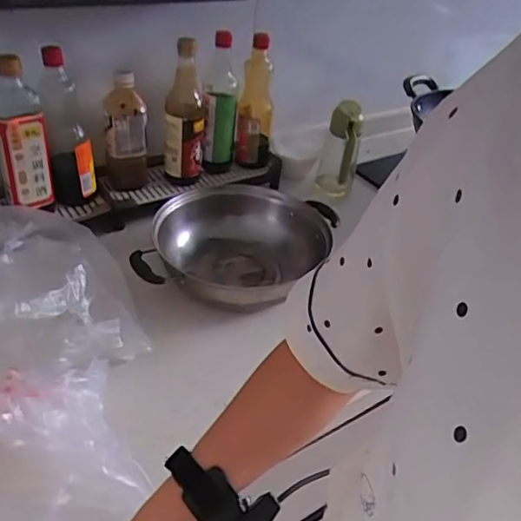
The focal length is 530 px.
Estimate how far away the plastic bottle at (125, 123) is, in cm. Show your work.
Endpoints: (123, 70), (127, 190)
Physical size ~ 19.2 cm
Apparent size = sqrt((127 - 123)**2 + (190 - 70)**2) = 120 px
Distance = focal length * physical size / apparent size = 530 * 19.2 / 120 = 84.8 cm
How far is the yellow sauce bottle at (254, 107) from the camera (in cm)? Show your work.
Endpoints: (258, 31), (253, 167)
Physical size ~ 23.6 cm
Apparent size = sqrt((258 - 253)**2 + (167 - 31)**2) = 136 px
Distance = focal length * physical size / apparent size = 530 * 23.6 / 136 = 92.0 cm
